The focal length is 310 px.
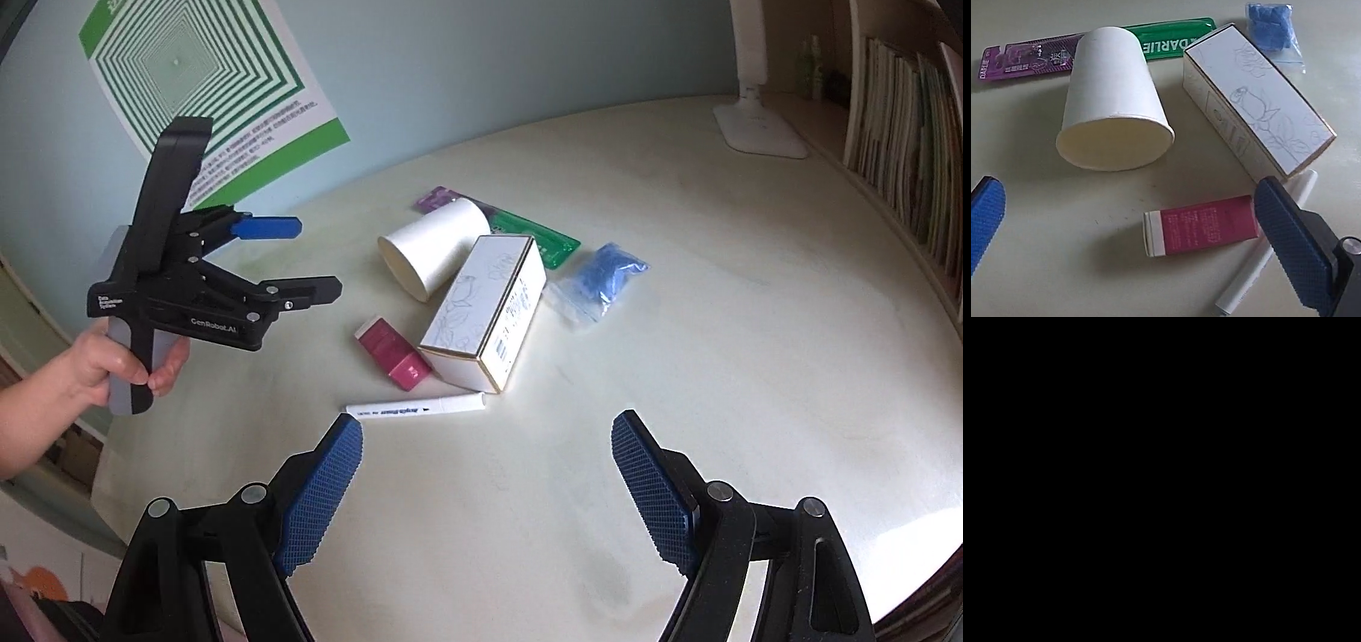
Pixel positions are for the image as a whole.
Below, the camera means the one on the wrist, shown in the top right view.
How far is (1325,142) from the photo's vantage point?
0.592 ft

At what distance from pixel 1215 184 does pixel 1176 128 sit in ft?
0.172

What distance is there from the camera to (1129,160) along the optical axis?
0.218 metres

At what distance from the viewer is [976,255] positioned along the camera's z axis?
3.26 inches

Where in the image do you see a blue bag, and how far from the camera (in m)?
(1273, 26), 0.243 m

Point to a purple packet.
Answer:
(1027,62)

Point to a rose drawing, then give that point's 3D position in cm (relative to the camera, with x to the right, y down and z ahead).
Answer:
[1255, 98], at (5.7, -3.6, 19.1)

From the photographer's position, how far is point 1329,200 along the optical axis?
21.5cm

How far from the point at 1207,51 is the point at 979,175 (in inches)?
8.14

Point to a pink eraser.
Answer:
(1202,231)

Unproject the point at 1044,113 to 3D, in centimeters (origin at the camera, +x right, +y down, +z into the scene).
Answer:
(-10.2, -3.6, 24.7)

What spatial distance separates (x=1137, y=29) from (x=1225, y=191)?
0.525ft

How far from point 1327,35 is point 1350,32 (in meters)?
0.032

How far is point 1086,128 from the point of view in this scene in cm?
17.8

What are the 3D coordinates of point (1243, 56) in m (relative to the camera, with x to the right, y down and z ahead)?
(0.054, -0.068, 0.201)

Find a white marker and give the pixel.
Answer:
(1263, 258)

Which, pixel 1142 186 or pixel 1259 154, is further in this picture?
pixel 1142 186

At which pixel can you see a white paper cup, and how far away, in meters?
[1113, 100], 0.175 meters

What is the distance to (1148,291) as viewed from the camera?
20.1 cm

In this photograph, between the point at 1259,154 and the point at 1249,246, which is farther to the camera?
the point at 1249,246

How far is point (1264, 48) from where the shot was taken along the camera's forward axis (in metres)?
0.249

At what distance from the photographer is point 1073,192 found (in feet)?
0.738
